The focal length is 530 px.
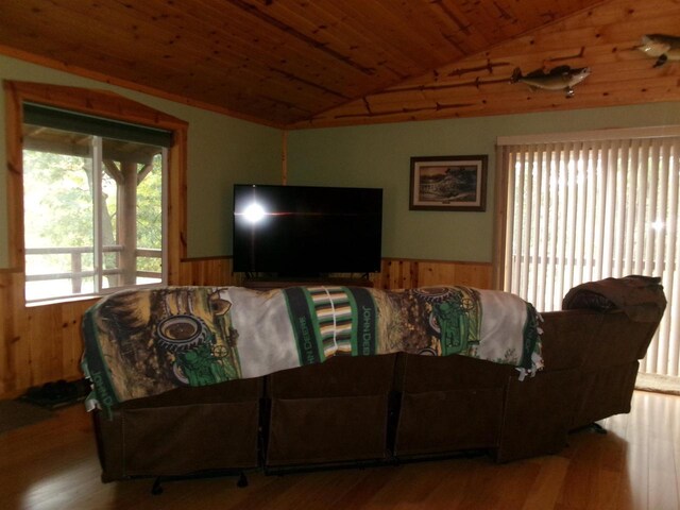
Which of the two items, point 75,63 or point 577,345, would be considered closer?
point 577,345

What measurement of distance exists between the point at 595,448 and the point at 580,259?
83.8 inches

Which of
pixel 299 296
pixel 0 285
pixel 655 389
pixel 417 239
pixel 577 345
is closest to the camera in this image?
pixel 299 296

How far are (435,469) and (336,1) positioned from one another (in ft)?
10.0

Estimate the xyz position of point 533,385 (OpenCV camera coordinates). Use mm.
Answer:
(979, 657, 2684)

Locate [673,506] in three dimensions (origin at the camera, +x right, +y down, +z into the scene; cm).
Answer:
(152, 114, 242)

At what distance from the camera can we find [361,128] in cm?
585

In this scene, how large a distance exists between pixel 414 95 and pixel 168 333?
13.4 ft

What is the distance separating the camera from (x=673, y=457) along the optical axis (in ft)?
9.62

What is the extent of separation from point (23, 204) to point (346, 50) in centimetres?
275

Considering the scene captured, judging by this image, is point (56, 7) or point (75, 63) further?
point (75, 63)

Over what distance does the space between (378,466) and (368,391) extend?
19.6 inches

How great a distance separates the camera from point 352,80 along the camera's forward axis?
519 cm

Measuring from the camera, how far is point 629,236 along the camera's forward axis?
4527 millimetres

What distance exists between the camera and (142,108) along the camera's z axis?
4438 mm

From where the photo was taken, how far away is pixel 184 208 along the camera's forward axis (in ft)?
16.2

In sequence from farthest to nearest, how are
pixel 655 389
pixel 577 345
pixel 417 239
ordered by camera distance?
1. pixel 417 239
2. pixel 655 389
3. pixel 577 345

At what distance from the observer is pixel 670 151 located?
14.4 feet

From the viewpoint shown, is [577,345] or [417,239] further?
[417,239]

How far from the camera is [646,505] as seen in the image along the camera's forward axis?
7.95 ft

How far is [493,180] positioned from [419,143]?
0.88 meters

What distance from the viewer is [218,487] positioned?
2.49 meters

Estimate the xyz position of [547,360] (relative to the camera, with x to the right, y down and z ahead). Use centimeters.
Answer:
(105, 53, 269)
